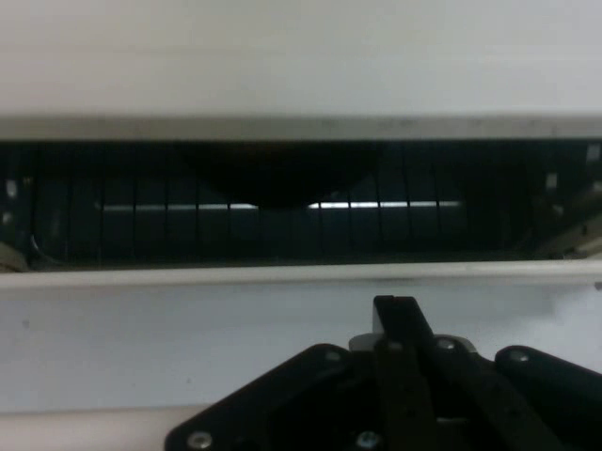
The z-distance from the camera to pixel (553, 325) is 46.9 centimeters.
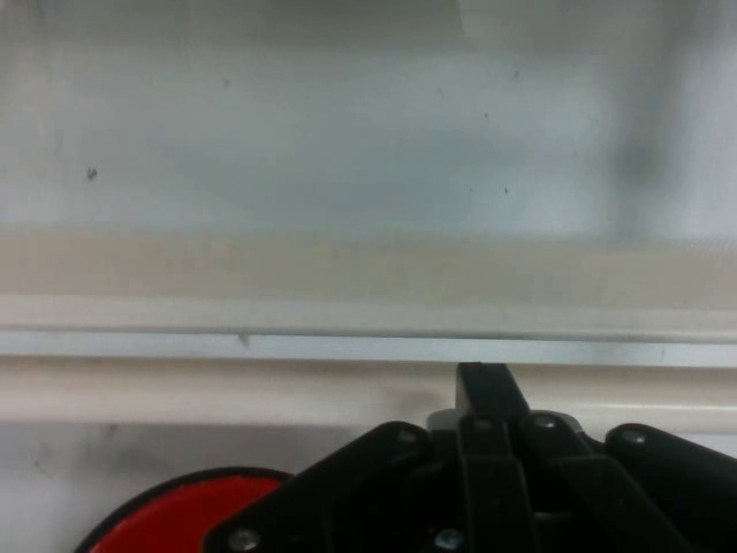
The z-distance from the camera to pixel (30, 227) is 35.2 centimeters.
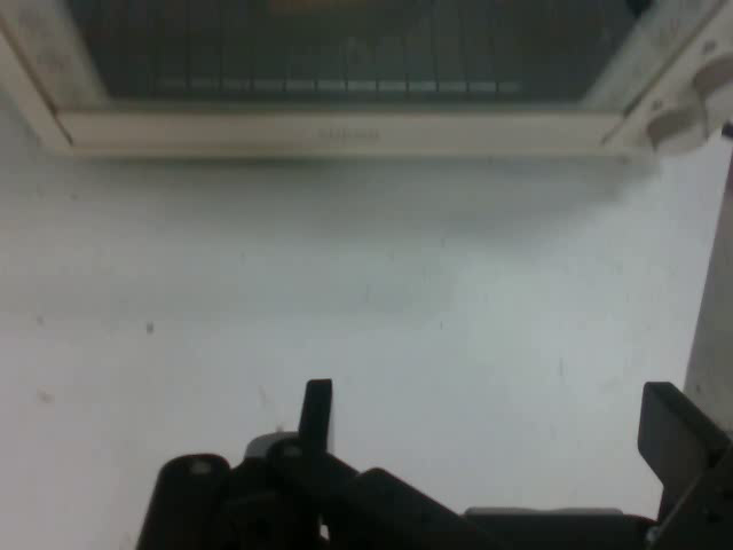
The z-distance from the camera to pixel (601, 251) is 54.5 centimeters.
